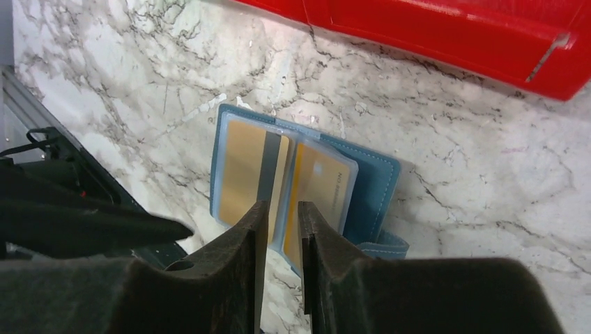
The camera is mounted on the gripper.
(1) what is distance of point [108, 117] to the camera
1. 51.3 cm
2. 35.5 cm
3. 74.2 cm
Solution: 2
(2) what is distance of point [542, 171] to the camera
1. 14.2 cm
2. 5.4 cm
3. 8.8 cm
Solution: 1
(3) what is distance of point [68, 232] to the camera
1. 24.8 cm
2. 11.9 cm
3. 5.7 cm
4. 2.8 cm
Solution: 2
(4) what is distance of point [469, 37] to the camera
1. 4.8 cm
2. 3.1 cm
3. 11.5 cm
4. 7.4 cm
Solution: 3
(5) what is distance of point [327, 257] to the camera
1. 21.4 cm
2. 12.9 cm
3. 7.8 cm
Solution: 3
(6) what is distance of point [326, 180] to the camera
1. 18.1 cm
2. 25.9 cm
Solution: 1
